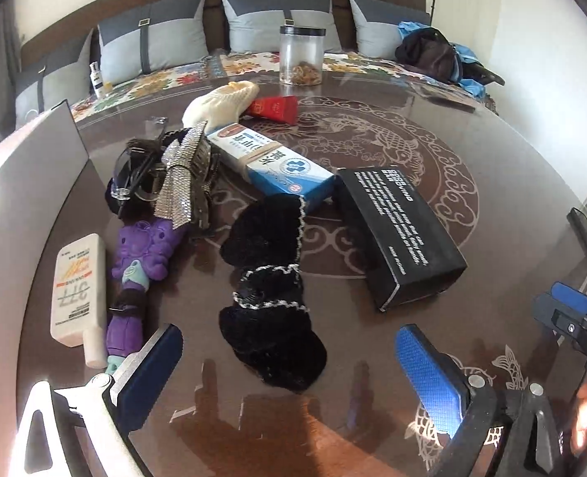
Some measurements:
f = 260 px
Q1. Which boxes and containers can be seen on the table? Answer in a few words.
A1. Black box, blue and white box, lidded jar, cream-coloured bottle or case

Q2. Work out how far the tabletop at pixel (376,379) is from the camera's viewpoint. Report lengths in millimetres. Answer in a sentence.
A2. From the viewpoint of this photo, the tabletop at pixel (376,379) is 124mm away.

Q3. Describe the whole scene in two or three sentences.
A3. A dark, shiny table with a decorative pattern holds a cluster of small items, including a black fabric object with pale trim, a black box with white text, a blue and white box and a purple figure. Gripper fingers with blue pads reach in from the lower edge. Behind the table are grey cushions on a patterned seat and a white wall.

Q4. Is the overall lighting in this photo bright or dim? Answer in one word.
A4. Bright

